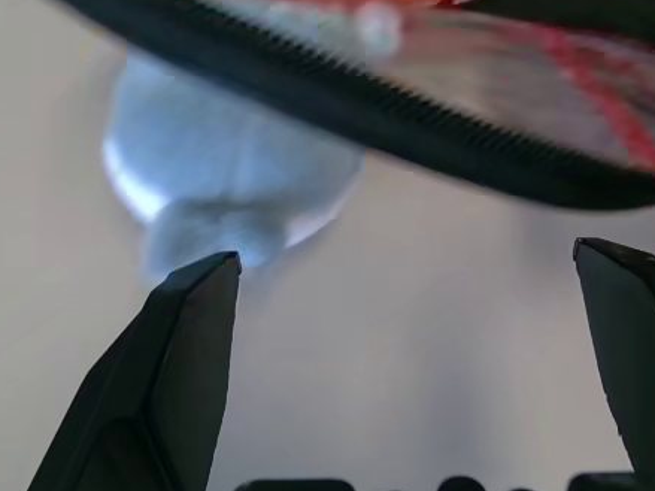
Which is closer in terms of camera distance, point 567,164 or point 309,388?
point 567,164

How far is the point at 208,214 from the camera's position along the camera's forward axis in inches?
6.60

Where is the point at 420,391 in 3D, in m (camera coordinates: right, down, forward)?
(0.028, 0.045, 0.179)

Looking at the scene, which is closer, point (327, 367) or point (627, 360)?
point (627, 360)

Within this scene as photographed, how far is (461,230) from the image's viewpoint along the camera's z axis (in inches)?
8.19

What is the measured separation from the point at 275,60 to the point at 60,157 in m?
0.136

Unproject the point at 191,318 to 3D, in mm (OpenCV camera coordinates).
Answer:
(-22, 12, 99)

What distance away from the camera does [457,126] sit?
10.7 cm

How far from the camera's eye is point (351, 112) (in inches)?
4.26

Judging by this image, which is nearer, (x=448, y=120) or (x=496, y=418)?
(x=448, y=120)

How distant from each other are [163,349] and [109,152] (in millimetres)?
113

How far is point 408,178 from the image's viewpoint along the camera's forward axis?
0.715ft

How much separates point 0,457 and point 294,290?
94mm

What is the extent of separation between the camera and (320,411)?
17.5cm

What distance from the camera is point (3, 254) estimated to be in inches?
7.71

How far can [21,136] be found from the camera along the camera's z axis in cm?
21.9

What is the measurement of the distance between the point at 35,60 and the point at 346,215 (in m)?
0.139

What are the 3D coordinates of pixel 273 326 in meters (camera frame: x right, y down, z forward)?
(-0.017, 0.025, 0.187)

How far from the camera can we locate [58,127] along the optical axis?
221 mm

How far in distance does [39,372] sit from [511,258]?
0.506 feet
